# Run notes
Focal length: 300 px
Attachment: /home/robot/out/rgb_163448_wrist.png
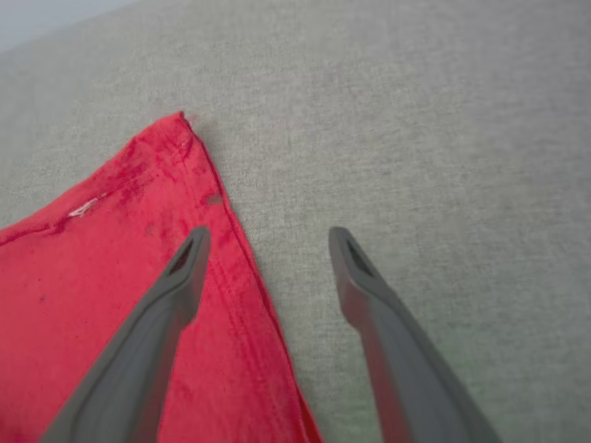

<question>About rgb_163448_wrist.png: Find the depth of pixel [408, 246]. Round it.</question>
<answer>Approx. 14 cm</answer>
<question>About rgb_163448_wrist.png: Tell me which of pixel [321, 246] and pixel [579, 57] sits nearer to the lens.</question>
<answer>Pixel [321, 246]</answer>
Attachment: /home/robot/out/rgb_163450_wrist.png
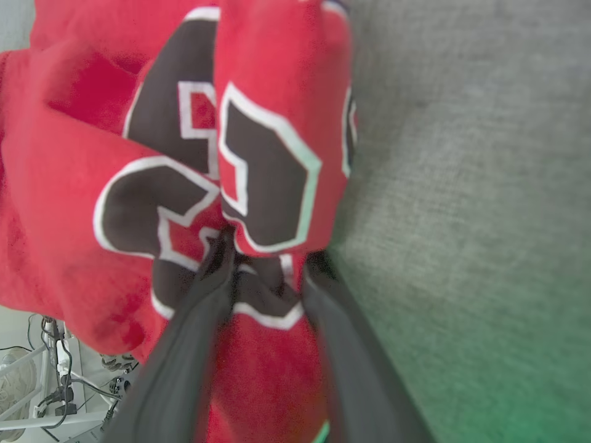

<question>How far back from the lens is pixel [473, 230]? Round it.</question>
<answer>Approx. 7 cm</answer>
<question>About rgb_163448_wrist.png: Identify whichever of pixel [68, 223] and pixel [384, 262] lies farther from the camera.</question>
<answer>Pixel [68, 223]</answer>
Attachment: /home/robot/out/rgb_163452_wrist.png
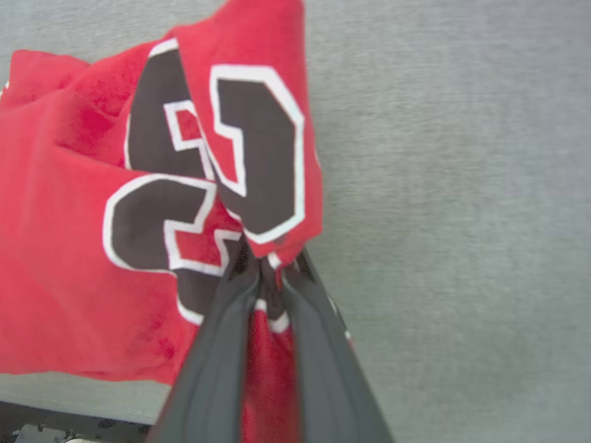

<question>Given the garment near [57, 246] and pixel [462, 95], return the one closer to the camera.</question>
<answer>The garment near [57, 246]</answer>
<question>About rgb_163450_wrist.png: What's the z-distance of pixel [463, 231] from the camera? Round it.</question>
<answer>Approx. 7 cm</answer>
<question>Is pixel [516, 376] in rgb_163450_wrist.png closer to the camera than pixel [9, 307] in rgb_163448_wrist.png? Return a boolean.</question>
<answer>True</answer>
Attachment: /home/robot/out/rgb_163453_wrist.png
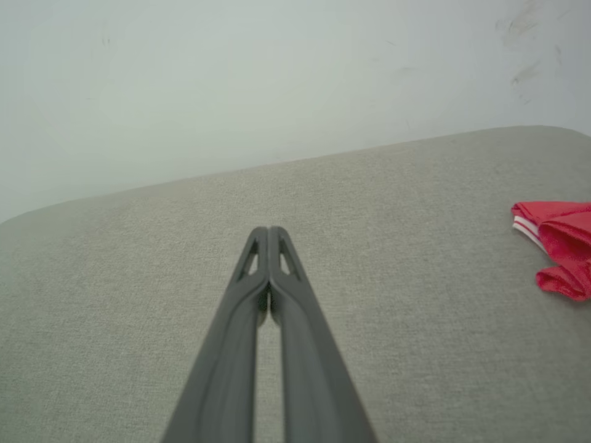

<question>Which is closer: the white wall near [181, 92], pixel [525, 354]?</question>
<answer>Pixel [525, 354]</answer>
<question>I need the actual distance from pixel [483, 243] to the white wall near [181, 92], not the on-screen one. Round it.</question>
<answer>Approx. 59 cm</answer>
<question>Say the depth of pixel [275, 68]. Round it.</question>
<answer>Approx. 58 cm</answer>
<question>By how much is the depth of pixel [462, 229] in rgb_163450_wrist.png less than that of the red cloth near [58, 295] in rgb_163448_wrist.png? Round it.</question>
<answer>8 cm</answer>
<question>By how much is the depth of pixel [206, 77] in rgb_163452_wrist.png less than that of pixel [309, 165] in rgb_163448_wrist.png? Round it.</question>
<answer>9 cm</answer>
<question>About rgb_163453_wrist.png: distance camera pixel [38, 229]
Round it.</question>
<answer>Approx. 50 cm</answer>
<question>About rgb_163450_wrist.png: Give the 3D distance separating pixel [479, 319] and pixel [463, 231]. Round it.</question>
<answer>Approx. 2 cm</answer>
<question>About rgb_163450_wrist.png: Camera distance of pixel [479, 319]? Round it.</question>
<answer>Approx. 7 cm</answer>
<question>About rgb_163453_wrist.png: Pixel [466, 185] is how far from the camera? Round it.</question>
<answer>Approx. 36 cm</answer>
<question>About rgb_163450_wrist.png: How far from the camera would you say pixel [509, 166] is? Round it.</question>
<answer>Approx. 6 cm</answer>
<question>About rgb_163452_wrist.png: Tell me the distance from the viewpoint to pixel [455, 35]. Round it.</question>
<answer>Approx. 15 cm</answer>
